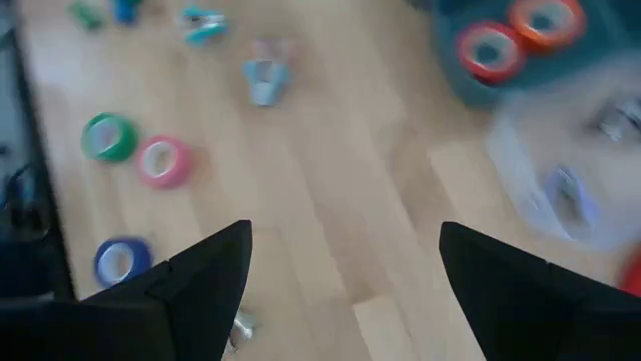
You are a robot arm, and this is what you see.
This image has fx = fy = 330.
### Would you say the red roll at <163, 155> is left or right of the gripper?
left

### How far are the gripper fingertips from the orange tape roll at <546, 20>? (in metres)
0.374 metres

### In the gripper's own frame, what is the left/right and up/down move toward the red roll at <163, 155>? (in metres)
0.203 metres to the left, then 0.058 metres down

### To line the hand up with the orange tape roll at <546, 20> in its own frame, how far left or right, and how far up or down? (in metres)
0.228 metres to the right, then 0.093 metres up

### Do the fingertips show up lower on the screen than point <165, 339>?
no

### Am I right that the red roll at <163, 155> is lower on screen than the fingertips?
no

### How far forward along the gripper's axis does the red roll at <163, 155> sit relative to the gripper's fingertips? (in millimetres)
291 millimetres

